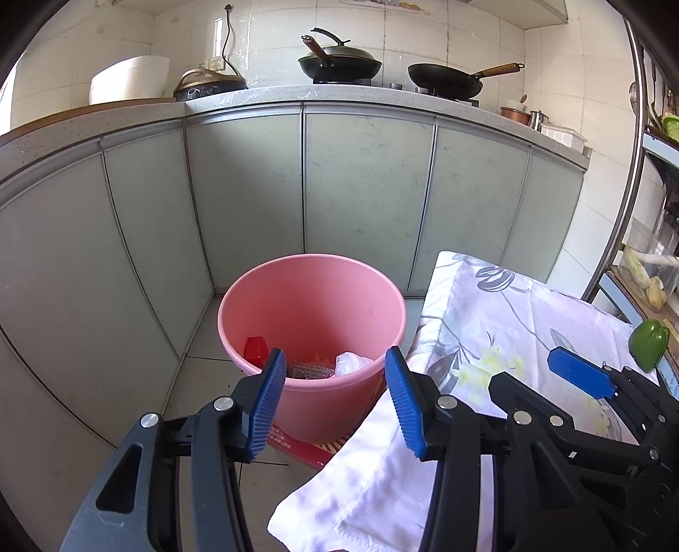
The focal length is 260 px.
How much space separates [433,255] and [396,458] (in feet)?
2.808

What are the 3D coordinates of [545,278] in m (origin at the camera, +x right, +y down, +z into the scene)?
(1.040, -0.050, 1.007)

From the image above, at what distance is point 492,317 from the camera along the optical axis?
0.314 metres

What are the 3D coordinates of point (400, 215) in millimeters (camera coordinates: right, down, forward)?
(208, -242, 827)

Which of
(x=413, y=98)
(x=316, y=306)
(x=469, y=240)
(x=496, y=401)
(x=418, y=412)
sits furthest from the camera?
(x=469, y=240)

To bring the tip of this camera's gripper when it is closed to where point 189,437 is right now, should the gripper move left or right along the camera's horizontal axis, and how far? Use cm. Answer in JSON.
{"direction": "left", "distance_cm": 4.6}

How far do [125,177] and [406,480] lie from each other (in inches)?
27.71

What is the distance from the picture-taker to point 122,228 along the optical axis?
423 mm

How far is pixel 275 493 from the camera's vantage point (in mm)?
482

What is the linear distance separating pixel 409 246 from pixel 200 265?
0.755 metres

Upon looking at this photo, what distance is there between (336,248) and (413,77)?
2.571 feet

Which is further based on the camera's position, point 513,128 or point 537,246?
point 537,246

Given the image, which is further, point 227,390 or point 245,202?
point 245,202

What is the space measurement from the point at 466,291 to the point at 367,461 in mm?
274

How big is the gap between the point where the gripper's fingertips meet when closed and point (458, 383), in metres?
0.172

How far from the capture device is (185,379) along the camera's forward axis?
2.307 feet

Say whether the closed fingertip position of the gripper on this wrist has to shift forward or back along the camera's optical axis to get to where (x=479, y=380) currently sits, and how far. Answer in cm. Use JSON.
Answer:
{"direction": "forward", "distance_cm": 10.6}

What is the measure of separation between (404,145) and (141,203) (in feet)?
2.432

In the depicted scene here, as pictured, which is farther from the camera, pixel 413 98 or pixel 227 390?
pixel 227 390

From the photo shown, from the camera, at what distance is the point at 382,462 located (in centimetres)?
16.5

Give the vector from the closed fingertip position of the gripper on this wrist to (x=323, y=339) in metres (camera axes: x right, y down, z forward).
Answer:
(-0.025, 0.056, 0.331)

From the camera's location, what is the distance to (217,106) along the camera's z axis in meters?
0.567

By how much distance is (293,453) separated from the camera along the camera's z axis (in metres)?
0.365

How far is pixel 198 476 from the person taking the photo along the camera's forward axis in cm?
4.5

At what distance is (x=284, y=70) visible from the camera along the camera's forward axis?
91.4 centimetres

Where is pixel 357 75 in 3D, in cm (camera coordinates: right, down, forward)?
(7.5, -78.0, 72.5)

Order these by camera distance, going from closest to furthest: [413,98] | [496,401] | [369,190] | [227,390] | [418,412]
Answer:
[418,412] → [496,401] → [413,98] → [227,390] → [369,190]
